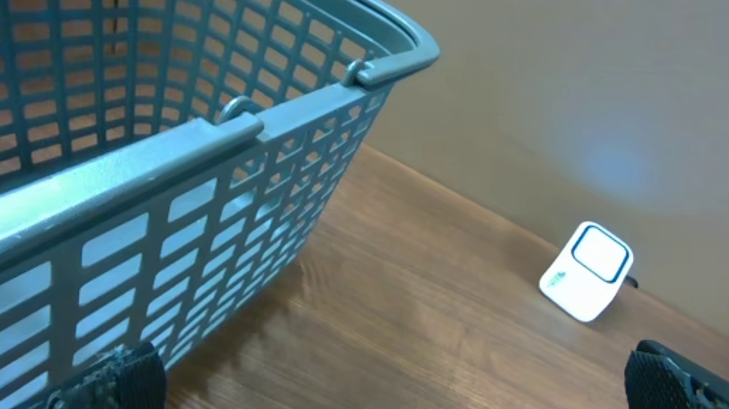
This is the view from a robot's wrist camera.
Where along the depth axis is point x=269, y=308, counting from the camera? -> About 45.6 centimeters
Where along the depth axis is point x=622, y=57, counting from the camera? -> About 57.7 centimeters
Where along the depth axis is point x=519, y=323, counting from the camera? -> About 56.5 centimeters
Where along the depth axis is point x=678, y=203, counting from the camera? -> About 64.6 centimeters
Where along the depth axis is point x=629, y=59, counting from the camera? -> About 57.5 centimeters
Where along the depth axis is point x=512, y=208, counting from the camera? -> About 74.4 centimeters
